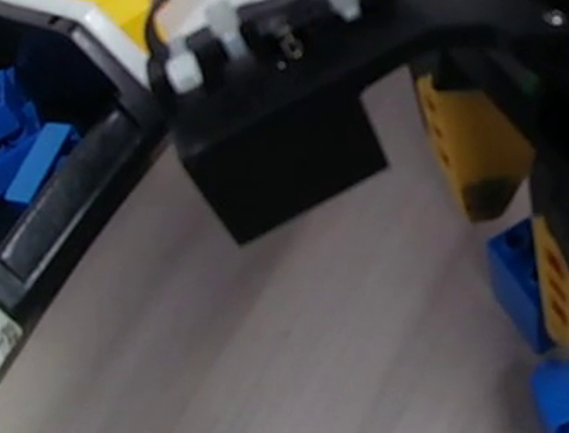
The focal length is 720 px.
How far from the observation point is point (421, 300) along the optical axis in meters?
0.27

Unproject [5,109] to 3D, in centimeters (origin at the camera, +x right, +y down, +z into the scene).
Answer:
(-15.0, -5.2, 35.1)

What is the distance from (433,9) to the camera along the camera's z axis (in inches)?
6.07

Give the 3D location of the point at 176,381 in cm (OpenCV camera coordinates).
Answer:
(-4.6, 6.7, 28.5)

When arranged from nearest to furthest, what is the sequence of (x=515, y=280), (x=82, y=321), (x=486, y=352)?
(x=515, y=280) < (x=486, y=352) < (x=82, y=321)

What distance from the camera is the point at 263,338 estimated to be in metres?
0.28

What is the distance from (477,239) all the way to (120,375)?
0.16 m

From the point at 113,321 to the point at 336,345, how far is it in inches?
4.13

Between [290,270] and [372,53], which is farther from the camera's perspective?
[290,270]

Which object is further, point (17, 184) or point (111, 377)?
point (17, 184)

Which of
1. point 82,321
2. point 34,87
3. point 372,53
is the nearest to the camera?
point 372,53

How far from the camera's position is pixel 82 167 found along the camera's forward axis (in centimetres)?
31.0

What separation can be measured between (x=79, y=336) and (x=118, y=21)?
17.6cm

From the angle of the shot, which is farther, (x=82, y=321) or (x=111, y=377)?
(x=82, y=321)

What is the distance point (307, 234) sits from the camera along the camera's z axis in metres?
0.30

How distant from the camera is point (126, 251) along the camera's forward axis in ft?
1.09

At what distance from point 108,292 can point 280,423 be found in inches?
4.24

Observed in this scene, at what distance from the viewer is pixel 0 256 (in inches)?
11.43

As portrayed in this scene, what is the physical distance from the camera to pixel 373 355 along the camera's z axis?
0.868 feet

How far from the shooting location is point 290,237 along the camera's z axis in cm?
30.7

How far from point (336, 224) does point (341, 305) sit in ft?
0.13

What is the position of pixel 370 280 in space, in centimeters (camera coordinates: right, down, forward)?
(3.4, 2.5, 28.3)

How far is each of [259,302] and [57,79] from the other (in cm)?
16.7
